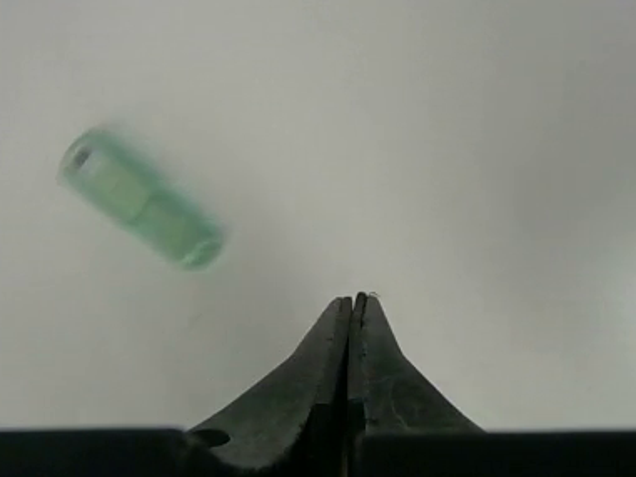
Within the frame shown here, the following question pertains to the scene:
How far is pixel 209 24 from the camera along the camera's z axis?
0.290m

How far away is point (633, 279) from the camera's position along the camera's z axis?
0.759 ft

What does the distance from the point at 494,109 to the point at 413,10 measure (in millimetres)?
54

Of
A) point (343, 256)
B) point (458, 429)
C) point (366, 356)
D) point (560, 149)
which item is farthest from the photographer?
point (343, 256)

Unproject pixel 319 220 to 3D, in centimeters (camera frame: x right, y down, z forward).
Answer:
(0.1, -0.7, 26.7)

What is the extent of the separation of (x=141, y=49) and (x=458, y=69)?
141mm

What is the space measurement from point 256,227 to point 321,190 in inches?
1.22

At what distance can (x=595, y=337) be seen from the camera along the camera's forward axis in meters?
0.234

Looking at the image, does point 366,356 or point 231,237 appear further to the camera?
point 231,237

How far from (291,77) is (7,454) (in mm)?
254

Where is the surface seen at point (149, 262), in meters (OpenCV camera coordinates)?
(-0.071, 0.010, 0.287)

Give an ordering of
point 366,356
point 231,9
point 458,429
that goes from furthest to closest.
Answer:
point 231,9 → point 366,356 → point 458,429

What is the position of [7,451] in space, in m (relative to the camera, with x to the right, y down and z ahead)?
(-0.016, 0.011, 0.035)

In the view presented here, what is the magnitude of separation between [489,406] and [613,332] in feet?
0.173

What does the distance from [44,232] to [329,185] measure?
132 mm

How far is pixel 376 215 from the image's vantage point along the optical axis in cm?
26.1

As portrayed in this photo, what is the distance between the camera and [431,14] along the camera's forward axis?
26.2 cm

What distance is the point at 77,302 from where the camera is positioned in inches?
11.64

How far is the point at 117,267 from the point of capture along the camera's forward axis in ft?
0.957

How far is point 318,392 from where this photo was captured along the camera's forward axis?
0.298 ft

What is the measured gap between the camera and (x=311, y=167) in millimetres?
270

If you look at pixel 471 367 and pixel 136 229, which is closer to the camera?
pixel 471 367
